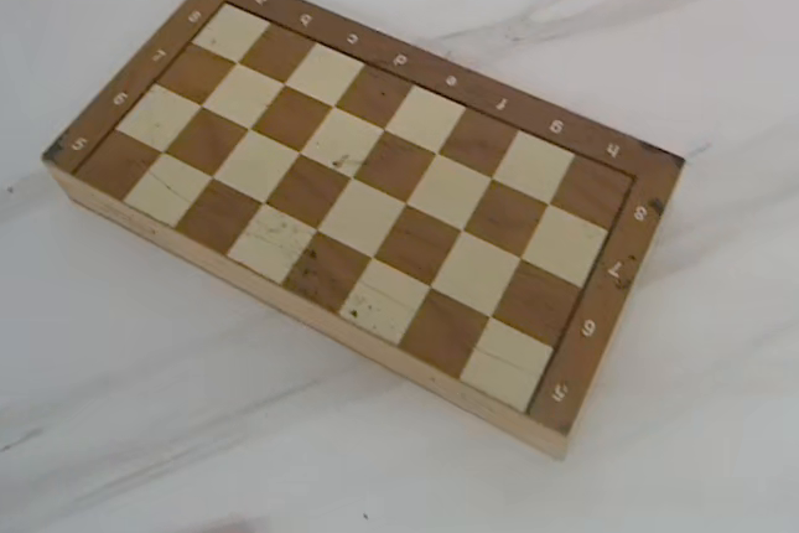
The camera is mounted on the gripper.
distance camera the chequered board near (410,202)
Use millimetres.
332
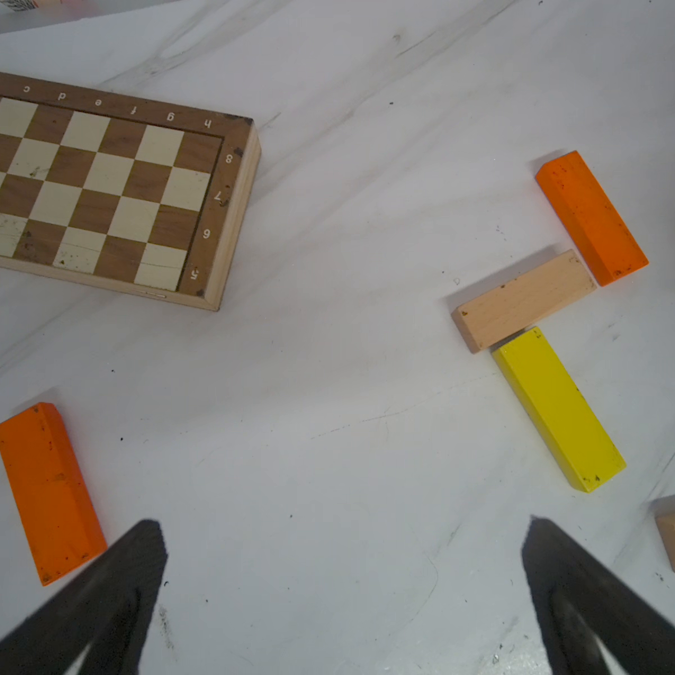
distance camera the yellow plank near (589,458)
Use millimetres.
217
